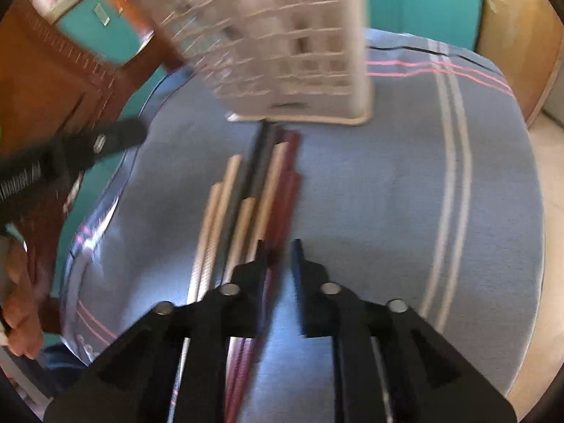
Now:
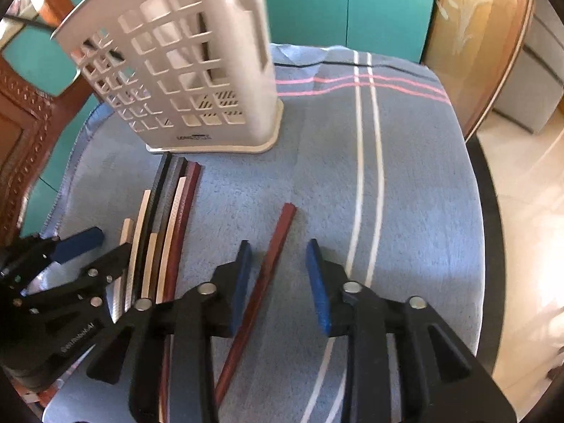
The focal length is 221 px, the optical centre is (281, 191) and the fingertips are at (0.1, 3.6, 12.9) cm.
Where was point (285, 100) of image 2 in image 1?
[373, 79]
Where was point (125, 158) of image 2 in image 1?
[203, 126]
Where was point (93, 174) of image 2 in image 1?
[165, 142]
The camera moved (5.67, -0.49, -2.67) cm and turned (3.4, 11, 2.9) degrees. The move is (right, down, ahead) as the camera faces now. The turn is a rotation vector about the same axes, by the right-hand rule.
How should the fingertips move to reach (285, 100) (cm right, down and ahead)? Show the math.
In image 1: (373, 79)
Lens distortion: too large to triangulate
Depth ≈ 19.0 cm
Right of the camera ≈ 0.4 cm
Down from the camera ≈ -8.3 cm
Offset = (right, down, depth) - fingertips = (0.4, -8.3, 19.0) - (0.1, 3.6, 12.9) = (0.3, -11.9, 6.1) cm
Is that point where the fingertips would close? no
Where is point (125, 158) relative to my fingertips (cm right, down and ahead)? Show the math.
In image 1: (203, 126)
Lens distortion: too large to triangulate
Depth ≈ 18.5 cm
Right of the camera ≈ -16.1 cm
Down from the camera ≈ -3.4 cm
Offset = (right, down, depth) - fingertips = (-16.1, -3.4, 18.5) - (0.1, 3.6, 12.9) = (-16.2, -7.0, 5.6) cm
Is that point where the fingertips would close? no
